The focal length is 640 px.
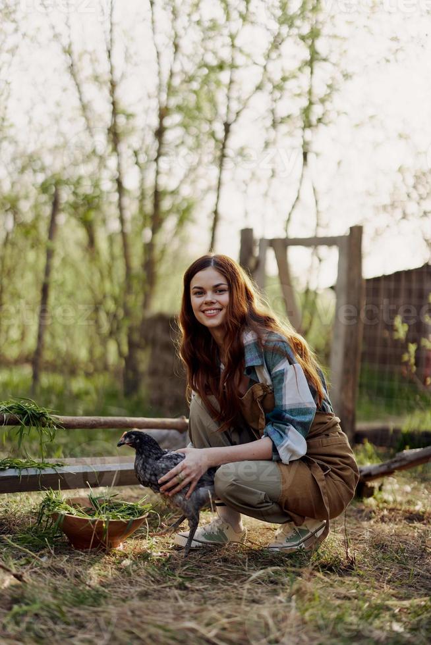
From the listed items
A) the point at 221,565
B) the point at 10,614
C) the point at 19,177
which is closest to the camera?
the point at 10,614

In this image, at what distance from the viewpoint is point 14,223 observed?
754cm

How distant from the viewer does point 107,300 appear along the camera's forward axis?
25.4 feet

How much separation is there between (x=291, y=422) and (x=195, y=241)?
18.5ft

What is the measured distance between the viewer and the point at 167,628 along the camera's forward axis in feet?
6.59

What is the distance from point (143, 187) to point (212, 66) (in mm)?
1562

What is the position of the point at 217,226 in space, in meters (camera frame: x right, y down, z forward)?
(0.03, -1.13, 7.46)

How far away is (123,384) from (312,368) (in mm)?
4903

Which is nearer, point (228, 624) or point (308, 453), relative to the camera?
point (228, 624)

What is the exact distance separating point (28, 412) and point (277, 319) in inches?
51.7

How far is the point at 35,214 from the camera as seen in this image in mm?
7387

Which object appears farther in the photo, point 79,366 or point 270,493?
point 79,366

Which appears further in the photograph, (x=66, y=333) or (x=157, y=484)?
(x=66, y=333)

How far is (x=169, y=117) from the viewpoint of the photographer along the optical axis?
7109mm

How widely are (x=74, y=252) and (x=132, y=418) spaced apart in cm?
452

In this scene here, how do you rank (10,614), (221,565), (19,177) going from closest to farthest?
(10,614) → (221,565) → (19,177)

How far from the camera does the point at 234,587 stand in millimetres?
2482

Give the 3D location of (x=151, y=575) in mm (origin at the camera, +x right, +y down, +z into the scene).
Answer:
(-262, 1033, 2600)

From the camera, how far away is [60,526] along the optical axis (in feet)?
9.39

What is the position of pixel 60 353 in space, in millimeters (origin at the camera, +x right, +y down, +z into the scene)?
(-1839, 371, 7559)

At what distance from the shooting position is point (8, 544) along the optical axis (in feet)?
9.38

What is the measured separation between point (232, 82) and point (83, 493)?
487cm

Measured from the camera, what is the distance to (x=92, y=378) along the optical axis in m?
7.54
